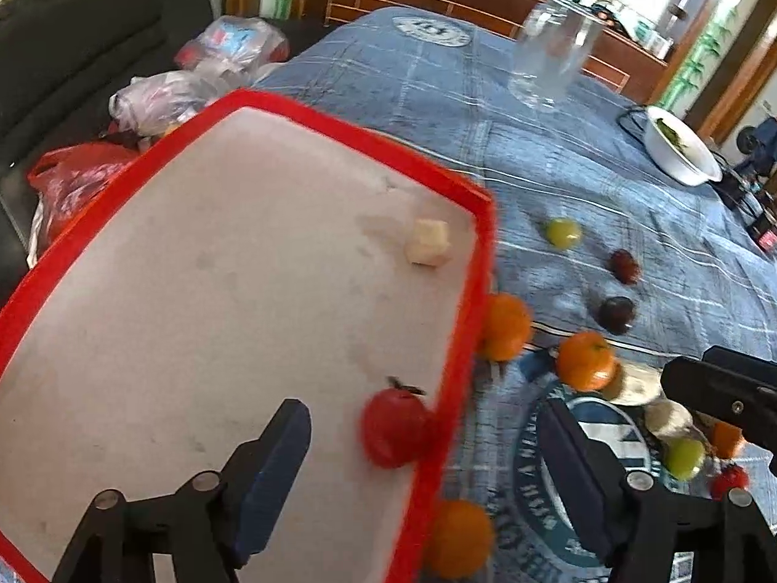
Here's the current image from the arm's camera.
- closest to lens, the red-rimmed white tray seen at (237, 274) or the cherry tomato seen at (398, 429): the cherry tomato
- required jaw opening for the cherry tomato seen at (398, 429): 3 centimetres
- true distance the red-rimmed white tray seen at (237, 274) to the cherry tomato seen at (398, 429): 11 centimetres
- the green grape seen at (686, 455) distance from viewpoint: 18 centimetres
